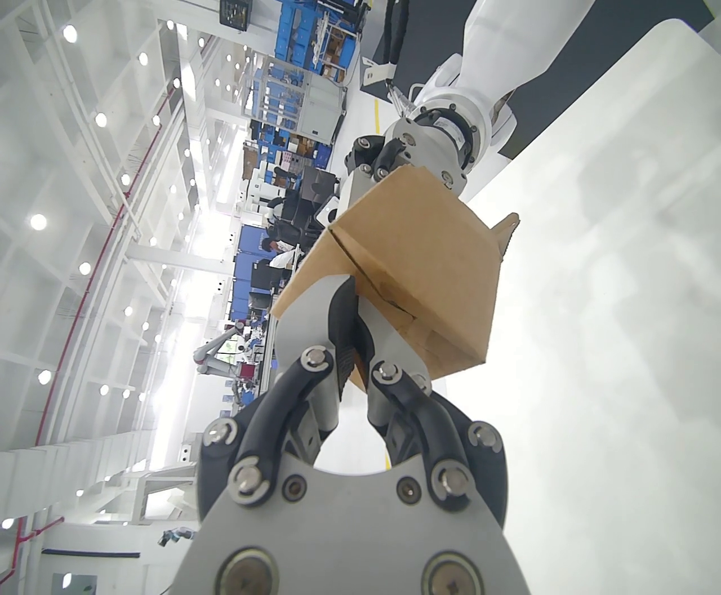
**Question:** What is the depth value of the spot at column 474, row 406 in mm? Format: JSON
**Answer:** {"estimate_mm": 551}

**Question:** Which is nearer to us in this shot, the spot at column 347, row 150 or the spot at column 602, row 164? Format: JSON
**Answer:** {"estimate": "spot at column 602, row 164"}

**Question:** Find the distance between the white rectangular desk at column 619, row 282 and the camera. Answer in mm. Format: JSON
**Answer:** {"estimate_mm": 345}

**Question:** Estimate the distance from the camera to the spot at column 542, row 328. Answer in mm. Format: JSON
**Answer:** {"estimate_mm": 442}

**Question:** Tell me the distance from the camera to the spot at column 335, row 71. Answer in mm. Format: JSON
**Answer:** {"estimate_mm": 5722}

**Question:** Is it the case that the spot at column 629, row 202 lies farther from the camera than the spot at column 574, row 139? Format: JSON
**Answer:** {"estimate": false}

